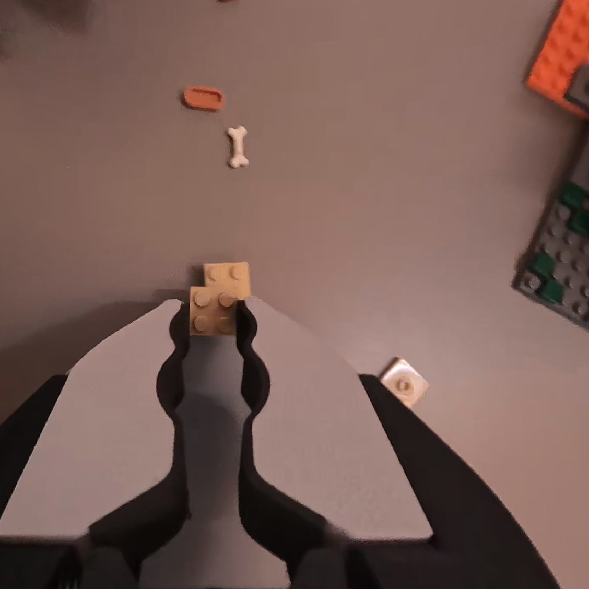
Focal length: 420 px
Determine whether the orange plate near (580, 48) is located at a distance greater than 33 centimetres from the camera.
no

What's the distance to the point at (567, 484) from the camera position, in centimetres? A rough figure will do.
20 centimetres

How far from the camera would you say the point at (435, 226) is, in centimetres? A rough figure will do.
19 centimetres

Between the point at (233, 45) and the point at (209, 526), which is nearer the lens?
the point at (209, 526)

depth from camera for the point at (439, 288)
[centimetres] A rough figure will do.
19 centimetres

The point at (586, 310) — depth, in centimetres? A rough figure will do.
20 centimetres

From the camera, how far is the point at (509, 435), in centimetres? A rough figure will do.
19 centimetres

